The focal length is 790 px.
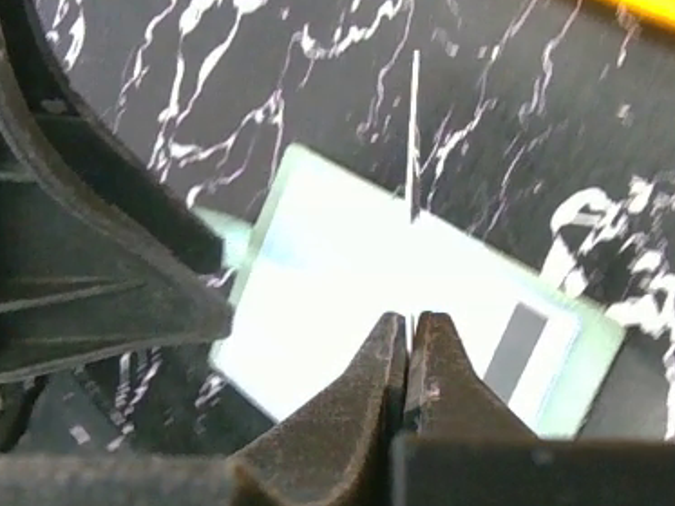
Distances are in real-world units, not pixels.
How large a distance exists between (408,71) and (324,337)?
0.355 ft

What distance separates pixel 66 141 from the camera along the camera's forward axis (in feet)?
0.894

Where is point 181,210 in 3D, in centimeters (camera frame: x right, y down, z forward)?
(-5.5, -1.6, 29.5)

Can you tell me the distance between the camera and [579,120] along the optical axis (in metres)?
0.257

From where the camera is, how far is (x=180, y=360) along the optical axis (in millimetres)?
373

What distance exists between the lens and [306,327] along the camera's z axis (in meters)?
0.316

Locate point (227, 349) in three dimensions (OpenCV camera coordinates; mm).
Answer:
(-46, 41, 345)

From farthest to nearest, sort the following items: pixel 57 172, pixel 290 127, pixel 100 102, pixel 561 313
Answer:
pixel 100 102 → pixel 290 127 → pixel 561 313 → pixel 57 172

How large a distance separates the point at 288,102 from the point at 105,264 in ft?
0.418

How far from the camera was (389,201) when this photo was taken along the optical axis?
0.301 meters

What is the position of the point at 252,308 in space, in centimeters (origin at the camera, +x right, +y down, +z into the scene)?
(-3.4, 2.3, 33.5)

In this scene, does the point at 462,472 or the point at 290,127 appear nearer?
the point at 462,472

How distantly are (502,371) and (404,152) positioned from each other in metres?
0.093

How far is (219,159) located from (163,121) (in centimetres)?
4.3

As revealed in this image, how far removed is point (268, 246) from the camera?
330 mm

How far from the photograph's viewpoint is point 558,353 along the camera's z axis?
0.817ft

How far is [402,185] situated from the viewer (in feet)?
0.987

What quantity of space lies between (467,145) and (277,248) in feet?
0.300

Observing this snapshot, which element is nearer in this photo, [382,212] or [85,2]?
[382,212]

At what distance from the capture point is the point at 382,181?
0.307 m

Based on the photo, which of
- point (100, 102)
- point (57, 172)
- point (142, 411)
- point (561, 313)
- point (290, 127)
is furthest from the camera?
point (100, 102)

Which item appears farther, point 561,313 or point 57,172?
point 561,313

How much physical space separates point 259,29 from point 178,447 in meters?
0.191
